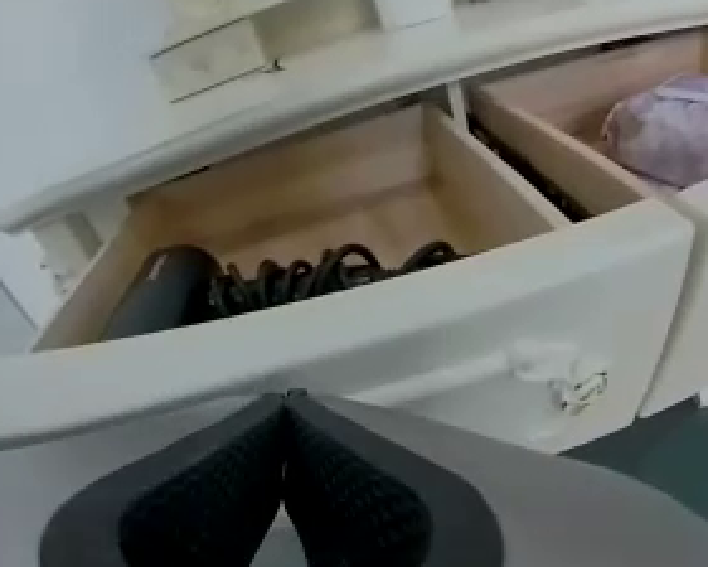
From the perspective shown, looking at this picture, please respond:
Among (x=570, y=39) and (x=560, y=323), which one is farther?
(x=570, y=39)

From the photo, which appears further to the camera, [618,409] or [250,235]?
[250,235]

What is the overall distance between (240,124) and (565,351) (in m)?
0.25

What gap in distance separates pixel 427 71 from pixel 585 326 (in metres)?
0.22

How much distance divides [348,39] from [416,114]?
0.678 ft

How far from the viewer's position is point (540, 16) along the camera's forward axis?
25.2cm

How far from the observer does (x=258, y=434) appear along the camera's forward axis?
98 millimetres

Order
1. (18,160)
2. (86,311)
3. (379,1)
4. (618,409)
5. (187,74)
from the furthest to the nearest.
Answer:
(18,160) → (187,74) → (379,1) → (86,311) → (618,409)

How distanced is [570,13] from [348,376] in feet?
1.05

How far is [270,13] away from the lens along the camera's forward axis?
1.527ft

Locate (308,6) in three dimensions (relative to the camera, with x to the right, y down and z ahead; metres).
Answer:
(-0.060, -0.437, 0.498)

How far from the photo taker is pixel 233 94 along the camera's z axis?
1.128 ft

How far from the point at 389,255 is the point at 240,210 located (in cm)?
16.9

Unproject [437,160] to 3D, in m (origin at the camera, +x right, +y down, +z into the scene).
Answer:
(0.078, -0.109, 0.332)

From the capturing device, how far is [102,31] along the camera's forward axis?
1.604ft

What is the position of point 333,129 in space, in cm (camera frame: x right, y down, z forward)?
(-1.7, -14.5, 34.0)

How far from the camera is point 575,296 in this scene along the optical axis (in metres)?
0.12

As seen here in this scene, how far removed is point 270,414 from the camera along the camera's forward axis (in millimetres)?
103

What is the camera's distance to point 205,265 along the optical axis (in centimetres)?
24.5

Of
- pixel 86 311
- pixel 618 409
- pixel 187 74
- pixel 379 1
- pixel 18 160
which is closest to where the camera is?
pixel 618 409

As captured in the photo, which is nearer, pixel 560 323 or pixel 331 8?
pixel 560 323

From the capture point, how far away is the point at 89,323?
24.0 centimetres

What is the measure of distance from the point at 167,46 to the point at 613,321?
0.59 metres
